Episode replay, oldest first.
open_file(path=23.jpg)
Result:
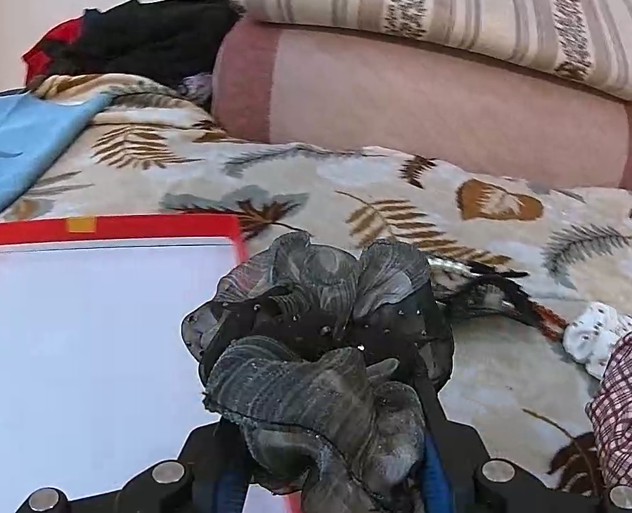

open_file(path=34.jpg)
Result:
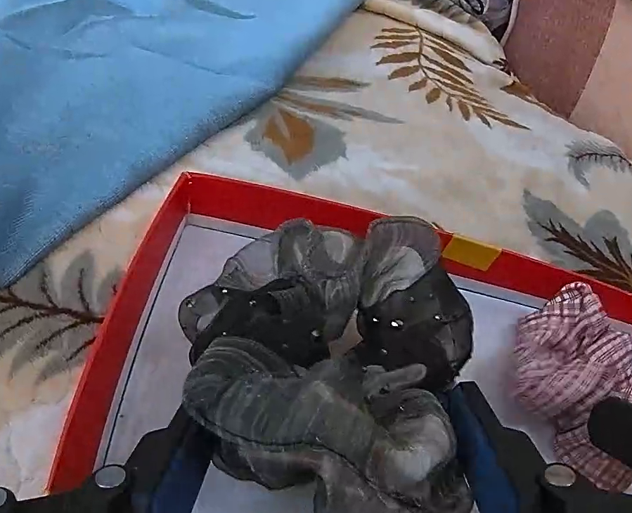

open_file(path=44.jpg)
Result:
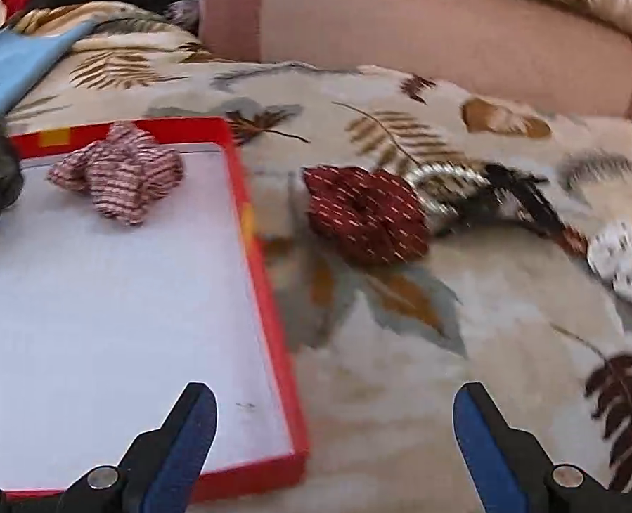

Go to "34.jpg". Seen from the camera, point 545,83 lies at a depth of 16.9 inches.
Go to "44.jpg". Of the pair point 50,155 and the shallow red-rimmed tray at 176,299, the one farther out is point 50,155.
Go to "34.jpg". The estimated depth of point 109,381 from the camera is 4.8 inches.
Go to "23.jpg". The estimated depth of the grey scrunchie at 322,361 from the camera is 3.9 inches.
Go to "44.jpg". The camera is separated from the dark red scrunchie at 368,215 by 9.5 inches.
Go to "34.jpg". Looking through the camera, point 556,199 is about 10.8 inches away.
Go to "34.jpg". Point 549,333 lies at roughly 6.0 inches from the camera.
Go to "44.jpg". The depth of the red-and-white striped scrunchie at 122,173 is 8.9 inches.
